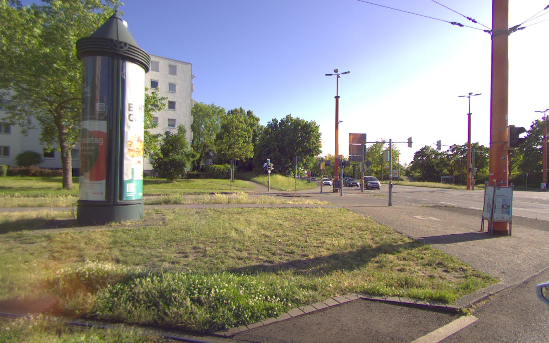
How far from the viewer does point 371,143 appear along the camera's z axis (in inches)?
3018

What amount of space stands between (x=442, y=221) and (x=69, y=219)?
10.3 metres

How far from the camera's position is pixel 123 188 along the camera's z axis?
7106 millimetres

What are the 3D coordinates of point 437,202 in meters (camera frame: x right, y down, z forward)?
(8.79, 1.51, 15.42)

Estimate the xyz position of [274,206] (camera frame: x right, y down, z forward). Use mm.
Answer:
(-79, 1222, 10760)

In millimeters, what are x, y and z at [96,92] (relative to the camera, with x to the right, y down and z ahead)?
(-4357, -1899, 6826)

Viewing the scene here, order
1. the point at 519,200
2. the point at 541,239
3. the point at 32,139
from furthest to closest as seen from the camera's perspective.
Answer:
the point at 32,139 > the point at 519,200 > the point at 541,239

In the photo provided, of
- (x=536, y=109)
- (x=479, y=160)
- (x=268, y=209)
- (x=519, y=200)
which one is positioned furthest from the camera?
(x=479, y=160)

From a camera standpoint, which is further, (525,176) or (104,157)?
(525,176)

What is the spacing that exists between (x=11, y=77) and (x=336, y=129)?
28093mm

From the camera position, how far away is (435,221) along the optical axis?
875 cm

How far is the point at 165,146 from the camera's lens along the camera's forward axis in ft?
105

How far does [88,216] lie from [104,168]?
3.85 ft

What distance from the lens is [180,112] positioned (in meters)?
45.8

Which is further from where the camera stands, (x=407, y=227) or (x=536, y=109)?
(x=536, y=109)

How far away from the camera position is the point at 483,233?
7.33m

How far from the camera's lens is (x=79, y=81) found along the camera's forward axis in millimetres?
6848

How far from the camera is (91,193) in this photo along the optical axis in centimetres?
682

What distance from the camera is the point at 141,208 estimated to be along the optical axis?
791 cm

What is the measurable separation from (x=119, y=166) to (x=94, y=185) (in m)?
0.68

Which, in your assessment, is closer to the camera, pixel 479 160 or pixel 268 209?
pixel 268 209

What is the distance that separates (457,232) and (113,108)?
902cm

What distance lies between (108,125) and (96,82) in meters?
1.02
